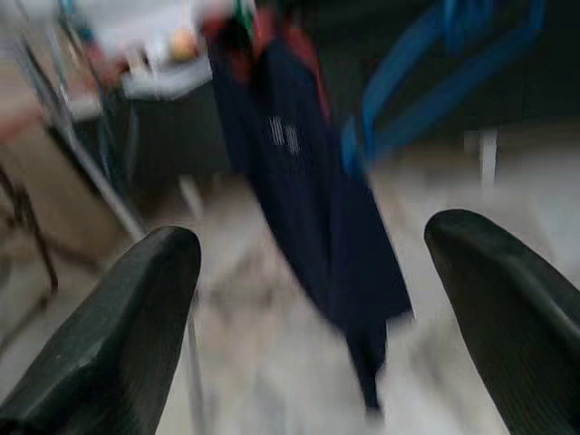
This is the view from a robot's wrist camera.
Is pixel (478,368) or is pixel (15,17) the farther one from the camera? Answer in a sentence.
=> Pixel (15,17) is further.
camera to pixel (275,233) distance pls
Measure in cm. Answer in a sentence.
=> It's roughly 57.6 centimeters from the lens.
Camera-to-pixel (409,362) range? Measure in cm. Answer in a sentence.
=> The camera is 83.9 centimeters from pixel (409,362).
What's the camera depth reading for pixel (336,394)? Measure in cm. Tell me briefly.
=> Looks like 82.2 centimeters.
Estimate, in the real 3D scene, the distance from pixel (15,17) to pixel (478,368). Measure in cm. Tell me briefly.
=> Best guess: 63.8 centimeters.
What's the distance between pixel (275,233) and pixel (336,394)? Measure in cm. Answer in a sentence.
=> They're about 46.3 centimeters apart.
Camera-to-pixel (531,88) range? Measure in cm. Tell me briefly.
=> Estimated at 93.9 centimeters.
